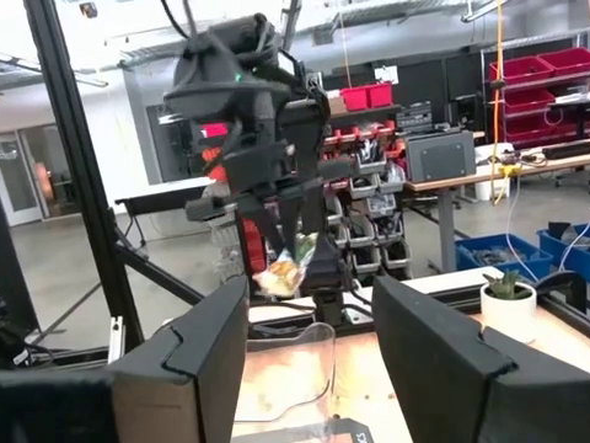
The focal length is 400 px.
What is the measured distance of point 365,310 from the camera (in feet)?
2.415

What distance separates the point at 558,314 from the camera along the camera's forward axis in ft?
2.210

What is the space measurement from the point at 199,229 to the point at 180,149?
3.534 feet

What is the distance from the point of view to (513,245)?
2766 mm

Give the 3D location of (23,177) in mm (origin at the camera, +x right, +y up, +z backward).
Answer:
(-3355, 540, -4707)

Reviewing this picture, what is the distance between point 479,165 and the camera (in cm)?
236.9

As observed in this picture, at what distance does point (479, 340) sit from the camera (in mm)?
70

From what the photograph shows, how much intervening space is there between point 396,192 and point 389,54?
121.69 inches

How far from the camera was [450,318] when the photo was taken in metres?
0.079

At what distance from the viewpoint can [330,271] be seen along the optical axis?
0.673 meters

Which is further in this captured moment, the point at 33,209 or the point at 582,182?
the point at 33,209

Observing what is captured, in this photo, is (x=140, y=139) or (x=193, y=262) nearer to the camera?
(x=193, y=262)

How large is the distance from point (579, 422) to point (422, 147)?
2348 millimetres

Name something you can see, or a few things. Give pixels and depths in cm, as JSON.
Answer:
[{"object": "worktop", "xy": [363, 379], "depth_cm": 58.9}]

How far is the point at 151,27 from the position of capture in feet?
13.964

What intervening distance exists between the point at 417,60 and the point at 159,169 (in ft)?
10.864

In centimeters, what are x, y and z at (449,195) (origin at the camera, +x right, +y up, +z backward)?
(98.4, 16.9, -260.1)

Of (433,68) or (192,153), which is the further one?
(192,153)
